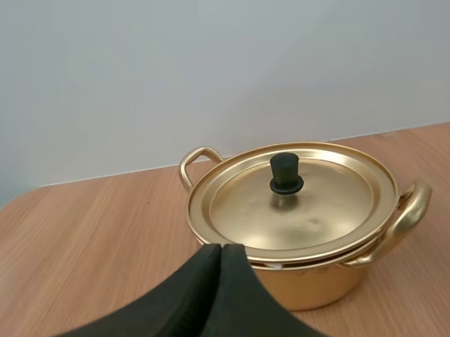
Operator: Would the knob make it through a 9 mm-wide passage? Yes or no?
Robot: no
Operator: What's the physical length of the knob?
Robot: about 32 mm
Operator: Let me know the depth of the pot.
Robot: about 219 mm
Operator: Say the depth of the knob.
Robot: about 247 mm
